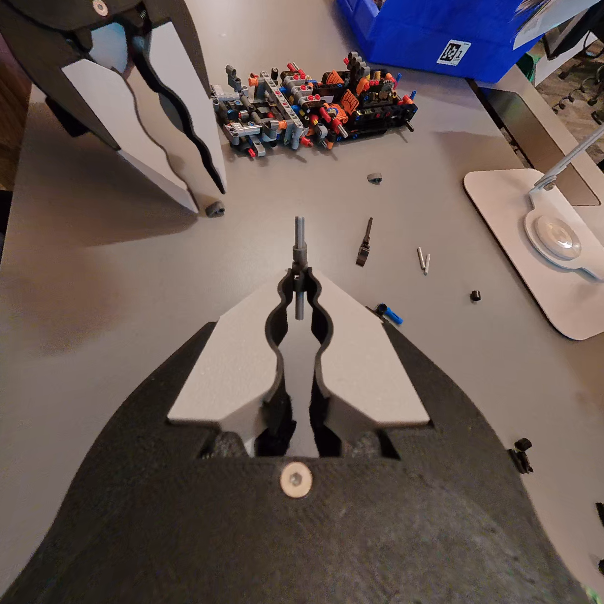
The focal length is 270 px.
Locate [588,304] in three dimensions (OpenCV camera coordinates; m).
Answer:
(0.317, 0.002, 0.298)

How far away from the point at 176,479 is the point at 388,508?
0.126 ft

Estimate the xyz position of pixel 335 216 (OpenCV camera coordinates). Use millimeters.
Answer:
(33, -85, 263)

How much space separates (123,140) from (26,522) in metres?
0.215

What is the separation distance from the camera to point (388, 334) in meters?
0.090

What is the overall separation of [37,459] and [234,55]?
1.420 feet

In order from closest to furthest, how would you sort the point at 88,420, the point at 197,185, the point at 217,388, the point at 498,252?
the point at 217,388 < the point at 88,420 < the point at 197,185 < the point at 498,252

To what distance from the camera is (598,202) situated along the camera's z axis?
39.6 cm

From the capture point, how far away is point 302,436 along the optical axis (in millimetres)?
181

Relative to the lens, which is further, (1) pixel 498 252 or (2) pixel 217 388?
(1) pixel 498 252

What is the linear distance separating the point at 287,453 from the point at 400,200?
27.2 cm

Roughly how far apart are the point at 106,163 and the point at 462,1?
47.6 cm

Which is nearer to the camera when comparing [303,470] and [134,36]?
[303,470]

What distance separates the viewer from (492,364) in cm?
24.2

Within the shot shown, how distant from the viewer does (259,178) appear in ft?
0.842

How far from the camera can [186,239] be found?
21.5 cm

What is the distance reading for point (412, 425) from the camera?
0.211 ft

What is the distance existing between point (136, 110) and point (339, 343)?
0.619 feet

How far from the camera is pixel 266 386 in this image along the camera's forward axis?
0.234ft

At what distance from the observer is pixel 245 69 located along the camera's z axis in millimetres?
315

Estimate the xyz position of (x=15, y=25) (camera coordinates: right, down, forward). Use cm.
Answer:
(-13.4, -12.9, 12.0)

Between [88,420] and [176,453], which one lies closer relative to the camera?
[176,453]

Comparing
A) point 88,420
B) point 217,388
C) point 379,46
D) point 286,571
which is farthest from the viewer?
point 379,46
